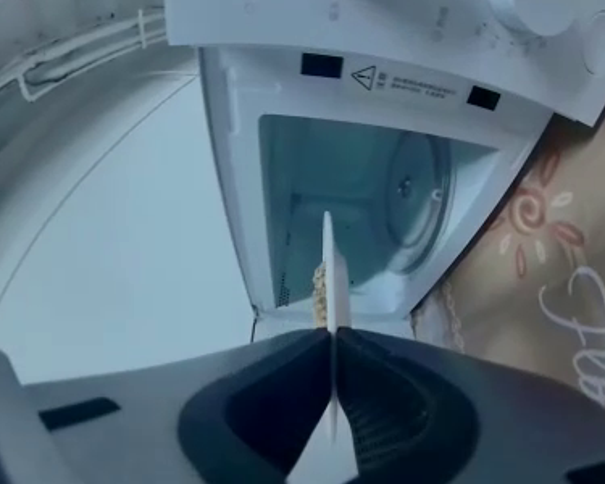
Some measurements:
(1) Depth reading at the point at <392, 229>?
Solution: 352 mm
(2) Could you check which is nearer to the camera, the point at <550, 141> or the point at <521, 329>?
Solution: The point at <550, 141>
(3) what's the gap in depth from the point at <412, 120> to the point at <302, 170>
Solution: 352 mm
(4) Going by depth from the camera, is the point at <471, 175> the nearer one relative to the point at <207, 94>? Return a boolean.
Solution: False
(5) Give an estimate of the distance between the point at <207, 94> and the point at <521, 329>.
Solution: 289 mm
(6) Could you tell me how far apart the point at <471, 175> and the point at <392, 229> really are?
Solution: 190 mm
